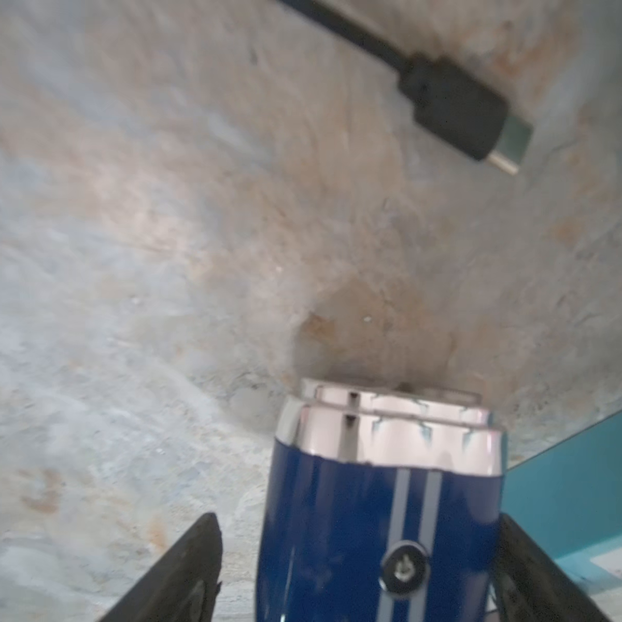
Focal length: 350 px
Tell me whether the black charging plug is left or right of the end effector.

right

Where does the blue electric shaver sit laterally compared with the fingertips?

right 0.2 inches

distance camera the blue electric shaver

2.7 inches

